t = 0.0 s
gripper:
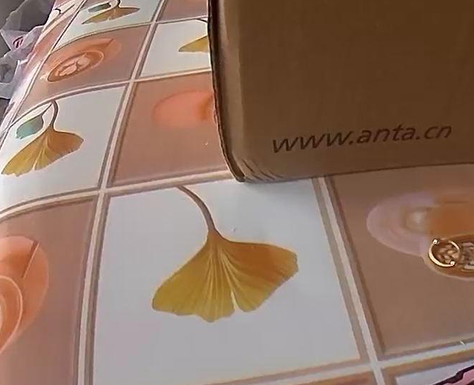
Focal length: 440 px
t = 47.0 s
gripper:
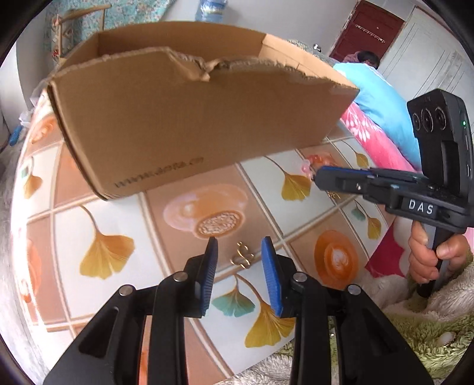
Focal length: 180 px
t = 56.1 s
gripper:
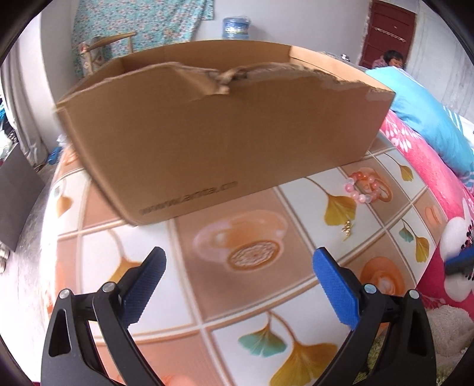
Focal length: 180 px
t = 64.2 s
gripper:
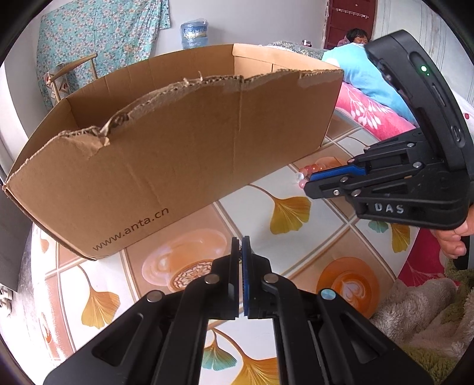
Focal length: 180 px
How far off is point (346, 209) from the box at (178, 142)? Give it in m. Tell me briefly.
They're about 0.167 meters apart.
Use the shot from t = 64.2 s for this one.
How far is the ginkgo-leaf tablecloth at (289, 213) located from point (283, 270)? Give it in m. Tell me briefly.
I get 0.054 meters.
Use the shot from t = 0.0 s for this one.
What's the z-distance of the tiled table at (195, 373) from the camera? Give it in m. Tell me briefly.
Approximately 0.130 meters.
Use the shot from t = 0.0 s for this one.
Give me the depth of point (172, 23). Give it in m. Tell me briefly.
0.336 meters from the camera.
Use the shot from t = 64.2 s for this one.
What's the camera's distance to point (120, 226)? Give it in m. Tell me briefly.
It's roughly 0.117 meters from the lens.
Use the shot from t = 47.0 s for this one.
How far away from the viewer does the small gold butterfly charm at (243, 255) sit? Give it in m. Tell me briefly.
It's 0.139 meters away.
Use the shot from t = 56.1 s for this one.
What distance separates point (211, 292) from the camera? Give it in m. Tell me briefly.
0.111 meters.
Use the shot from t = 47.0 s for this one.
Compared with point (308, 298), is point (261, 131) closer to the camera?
no
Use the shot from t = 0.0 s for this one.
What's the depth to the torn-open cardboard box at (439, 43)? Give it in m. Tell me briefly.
Depth: 0.142 meters.
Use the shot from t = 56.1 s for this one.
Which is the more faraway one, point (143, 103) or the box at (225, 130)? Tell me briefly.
The box at (225, 130) is the farther one.
